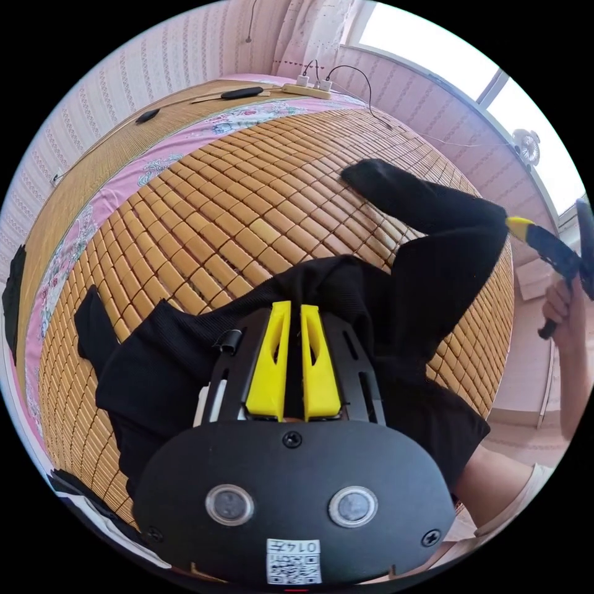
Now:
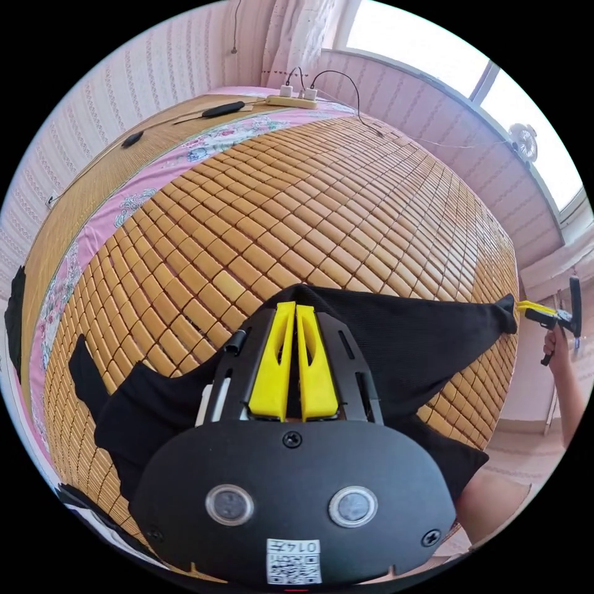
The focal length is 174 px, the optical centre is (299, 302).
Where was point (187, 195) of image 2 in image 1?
[217, 159]
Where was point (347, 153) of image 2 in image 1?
[361, 139]
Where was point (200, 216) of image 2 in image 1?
[233, 176]
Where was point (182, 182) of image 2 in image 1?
[210, 149]
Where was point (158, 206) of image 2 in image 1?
[187, 167]
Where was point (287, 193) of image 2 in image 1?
[312, 166]
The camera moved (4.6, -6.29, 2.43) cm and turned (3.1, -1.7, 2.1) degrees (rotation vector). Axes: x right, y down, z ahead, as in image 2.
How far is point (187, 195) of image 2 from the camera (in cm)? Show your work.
Same point in image 1: (217, 159)
Lens distortion: too large to triangulate
Depth by eye ≈ 25.2 cm
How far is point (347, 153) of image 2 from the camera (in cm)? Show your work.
Same point in image 1: (361, 139)
Lens distortion: too large to triangulate
Depth by eye ≈ 34.1 cm
